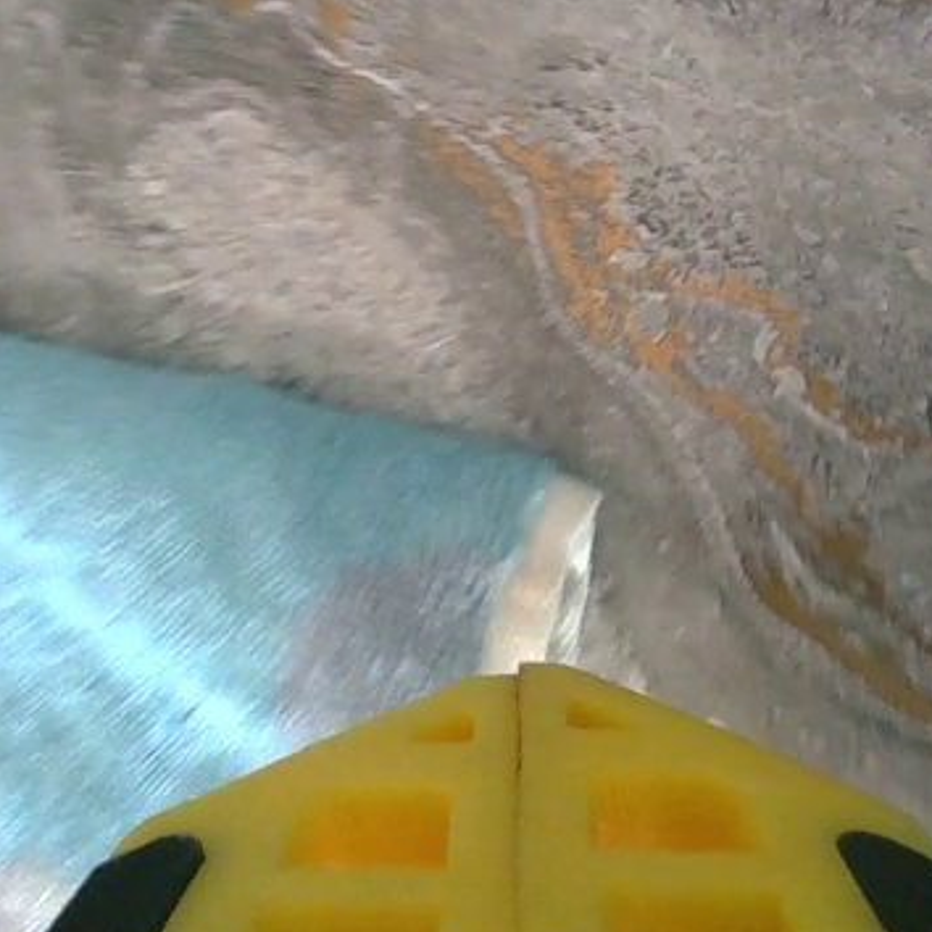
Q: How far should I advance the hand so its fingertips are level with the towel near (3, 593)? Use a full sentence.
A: Along the tool axis, the towel near (3, 593) sits beyond the tool tip by 45 mm.
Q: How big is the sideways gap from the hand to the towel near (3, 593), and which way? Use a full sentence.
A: The lateral move that lines the hand up with the towel near (3, 593) is 71 mm to the left.
